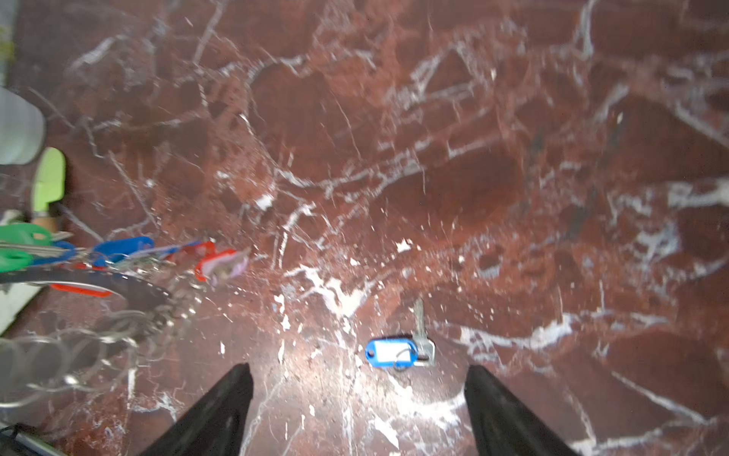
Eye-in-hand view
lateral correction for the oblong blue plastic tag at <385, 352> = right
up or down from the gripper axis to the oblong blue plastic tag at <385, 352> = down
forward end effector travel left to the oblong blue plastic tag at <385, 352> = 101 mm
